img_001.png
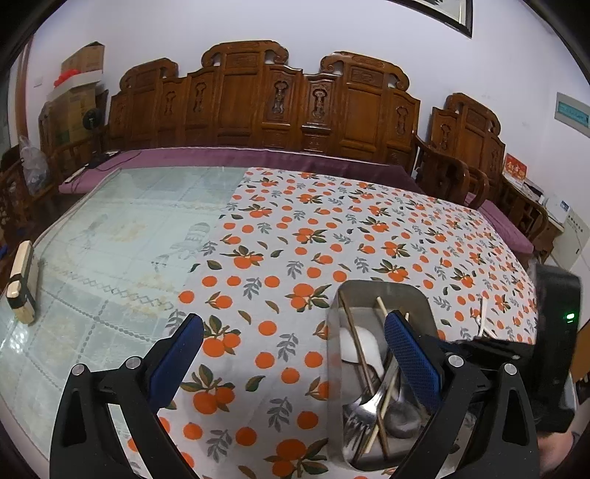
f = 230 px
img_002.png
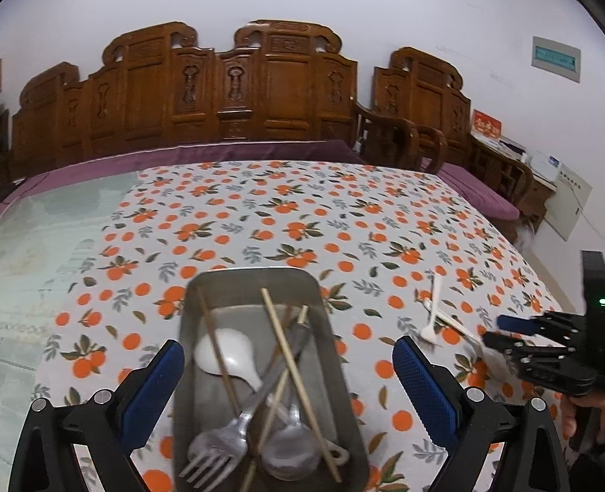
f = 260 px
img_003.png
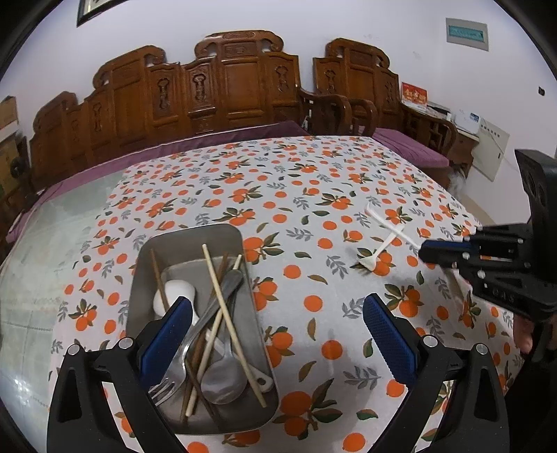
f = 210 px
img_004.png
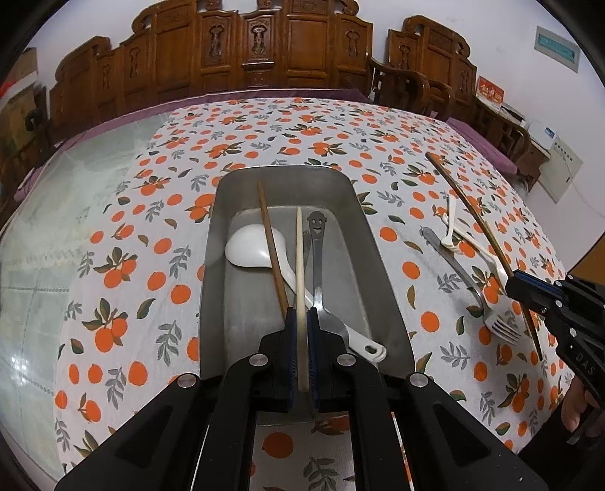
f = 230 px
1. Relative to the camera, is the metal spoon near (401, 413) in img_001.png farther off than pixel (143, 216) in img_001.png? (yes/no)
no
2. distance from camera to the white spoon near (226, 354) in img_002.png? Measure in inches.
7.9 inches
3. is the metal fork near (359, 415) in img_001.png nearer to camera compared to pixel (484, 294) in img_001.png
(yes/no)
yes
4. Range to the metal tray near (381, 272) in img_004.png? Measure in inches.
6.3 inches
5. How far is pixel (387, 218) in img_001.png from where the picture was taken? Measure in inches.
19.2 inches
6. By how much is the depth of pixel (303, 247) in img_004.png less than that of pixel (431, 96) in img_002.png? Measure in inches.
39.1 inches
